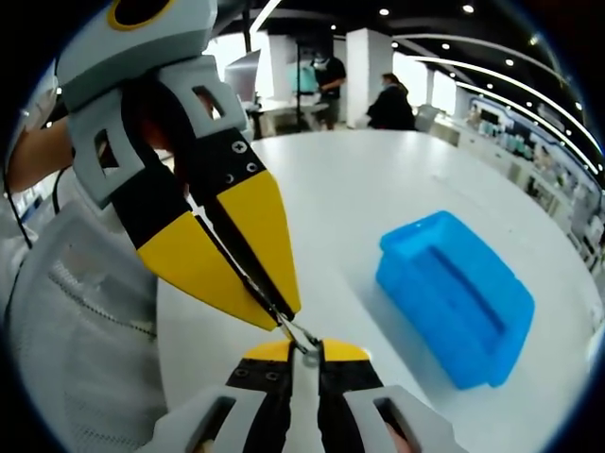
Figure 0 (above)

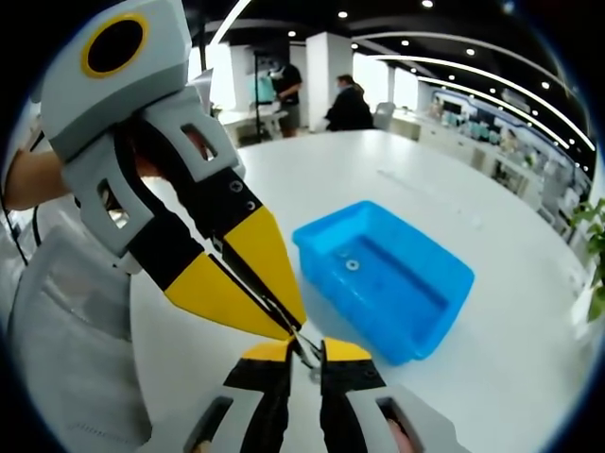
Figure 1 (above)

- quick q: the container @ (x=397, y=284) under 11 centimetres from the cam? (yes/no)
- No.
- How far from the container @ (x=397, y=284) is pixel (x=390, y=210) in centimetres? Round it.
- 17 centimetres.
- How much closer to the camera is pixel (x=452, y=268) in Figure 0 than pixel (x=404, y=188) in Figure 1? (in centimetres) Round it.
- 21 centimetres.
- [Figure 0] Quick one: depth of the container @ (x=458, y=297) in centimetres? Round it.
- 17 centimetres.
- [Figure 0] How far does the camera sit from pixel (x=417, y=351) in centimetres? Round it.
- 14 centimetres.
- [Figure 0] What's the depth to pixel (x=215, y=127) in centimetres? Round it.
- 6 centimetres.
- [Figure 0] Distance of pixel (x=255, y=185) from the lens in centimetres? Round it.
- 6 centimetres.
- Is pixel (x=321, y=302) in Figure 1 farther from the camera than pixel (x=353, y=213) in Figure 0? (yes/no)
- No.
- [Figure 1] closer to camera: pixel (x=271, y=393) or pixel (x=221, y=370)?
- Pixel (x=271, y=393).
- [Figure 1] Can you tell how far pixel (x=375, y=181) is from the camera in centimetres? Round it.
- 43 centimetres.
